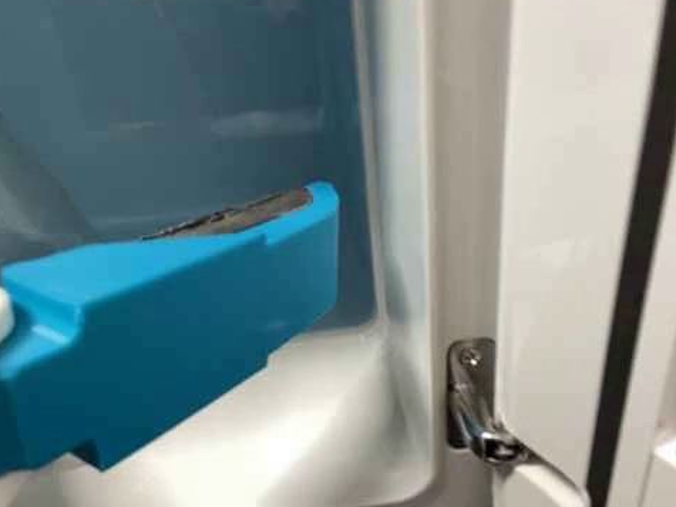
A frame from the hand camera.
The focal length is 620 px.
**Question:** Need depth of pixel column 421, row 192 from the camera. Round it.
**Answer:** 0.13 m

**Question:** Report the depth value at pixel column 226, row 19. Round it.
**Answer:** 0.18 m

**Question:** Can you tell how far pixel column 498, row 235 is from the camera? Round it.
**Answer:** 0.13 m

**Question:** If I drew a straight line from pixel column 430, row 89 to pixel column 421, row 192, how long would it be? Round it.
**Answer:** 0.02 m

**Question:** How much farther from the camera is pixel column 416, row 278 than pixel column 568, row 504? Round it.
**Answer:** 0.02 m

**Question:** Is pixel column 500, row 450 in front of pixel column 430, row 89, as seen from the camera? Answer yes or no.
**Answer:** no

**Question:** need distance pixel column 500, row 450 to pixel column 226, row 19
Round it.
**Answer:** 0.14 m

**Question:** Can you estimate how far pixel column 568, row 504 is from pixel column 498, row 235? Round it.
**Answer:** 0.06 m

